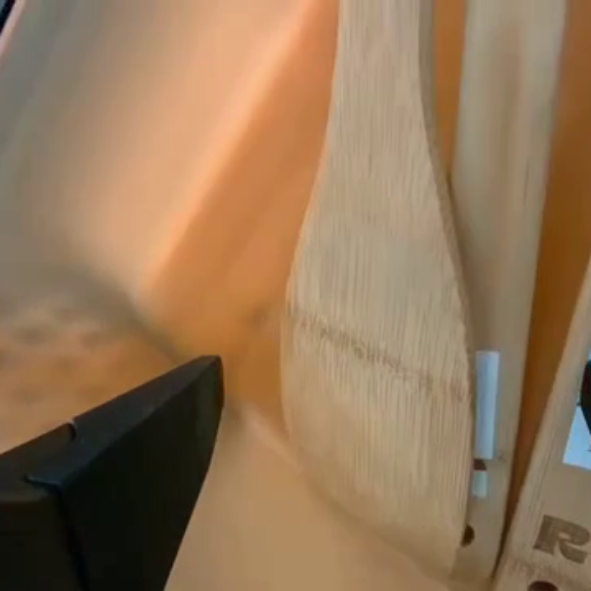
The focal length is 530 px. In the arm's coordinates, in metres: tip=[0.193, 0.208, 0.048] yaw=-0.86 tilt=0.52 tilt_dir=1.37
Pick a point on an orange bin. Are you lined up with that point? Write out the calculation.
Orange bin: pixel (156, 181)
Spot straight below the gripper: (424, 385)
Gap right in the image ~ -0.093 m
Gap up in the image ~ 0.063 m
Image right, in the arm's axes = (cos(yaw), sin(yaw)) = (cos(-0.86), sin(-0.86)) = (0.652, -0.758)
Image up, in the arm's axes = (-sin(yaw), cos(yaw)) = (0.758, 0.652)
Move = gap right * image right + gap up * image up = -0.093 * (0.652, -0.758) + 0.063 * (0.758, 0.652) = (-0.013, 0.112) m
Target = tip + move = (0.193, 0.208) + (-0.013, 0.112) = (0.180, 0.320) m
Distance to move = sqrt((-0.013)**2 + 0.112**2) = 0.113 m
Lined up (within 0.02 m)? 0.113 >= 0.02, so no
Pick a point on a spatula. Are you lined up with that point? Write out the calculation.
Spatula: pixel (378, 312)
Spot straight below the gripper: (424, 385)
Gap right in the image ~ -0.011 m
Gap up in the image ~ 0.018 m
Image right, in the arm's axes = (cos(yaw), sin(yaw)) = (cos(-0.86), sin(-0.86)) = (0.652, -0.758)
Image up, in the arm's axes = (-sin(yaw), cos(yaw)) = (0.758, 0.652)
Move = gap right * image right + gap up * image up = -0.011 * (0.652, -0.758) + 0.018 * (0.758, 0.652) = (0.006, 0.020) m
Target = tip + move = (0.193, 0.208) + (0.006, 0.020) = (0.199, 0.228) m
Distance to move = sqrt(0.006**2 + 0.020**2) = 0.021 m
Lined up (within 0.02 m)? 0.021 >= 0.02, so no
